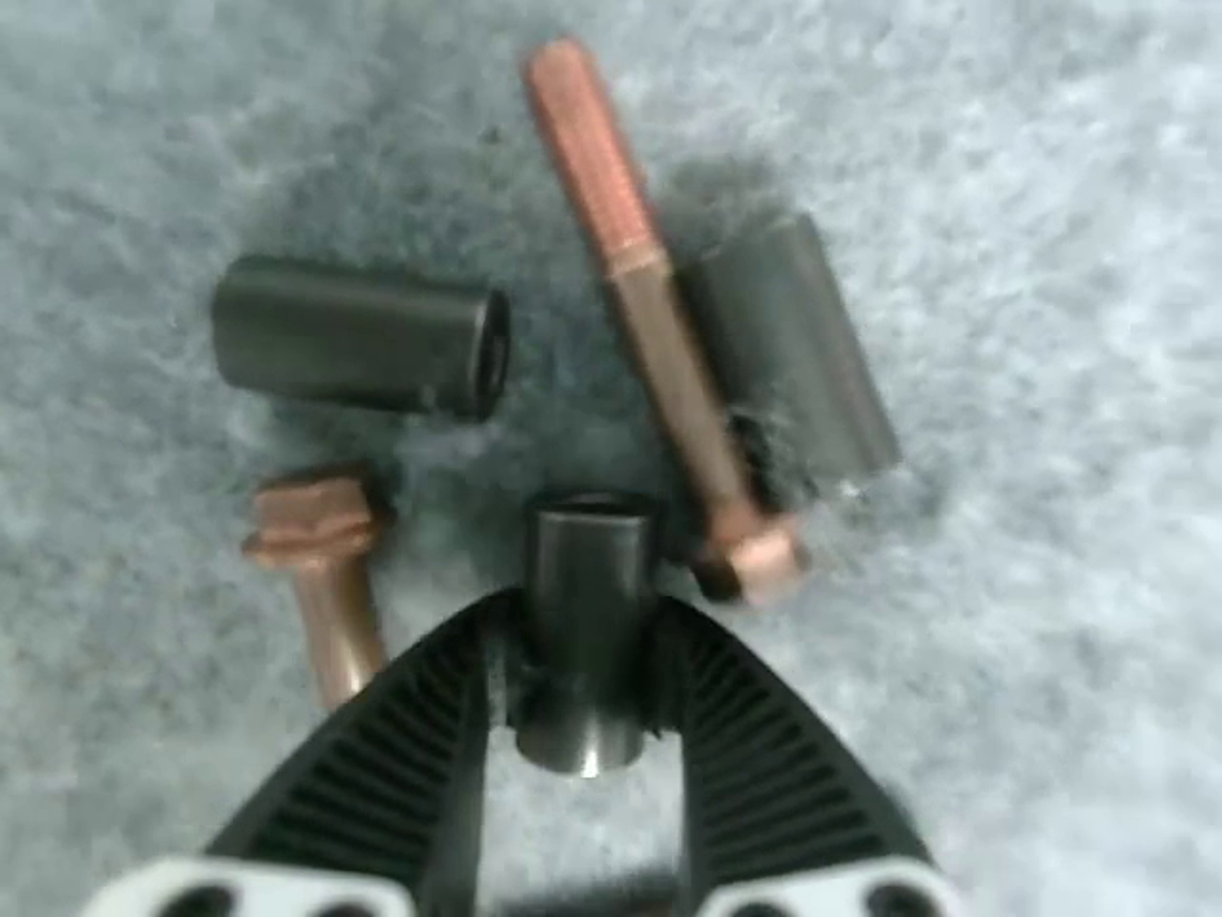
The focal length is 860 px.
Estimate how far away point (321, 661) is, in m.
0.120
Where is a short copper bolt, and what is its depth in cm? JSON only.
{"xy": [319, 526], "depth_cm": 11.1}
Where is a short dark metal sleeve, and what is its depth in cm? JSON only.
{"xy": [371, 339], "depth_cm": 10.4}
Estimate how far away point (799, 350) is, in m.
0.104
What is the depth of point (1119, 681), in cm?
12.0
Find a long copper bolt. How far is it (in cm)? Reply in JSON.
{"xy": [753, 543], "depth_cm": 10.8}
